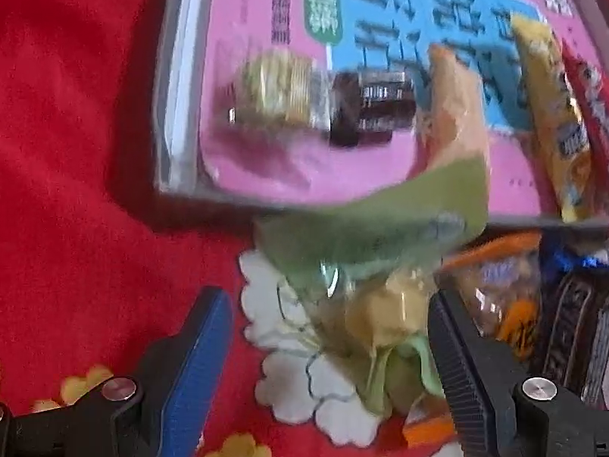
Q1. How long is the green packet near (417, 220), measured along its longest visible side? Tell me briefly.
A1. About 7.9 centimetres.

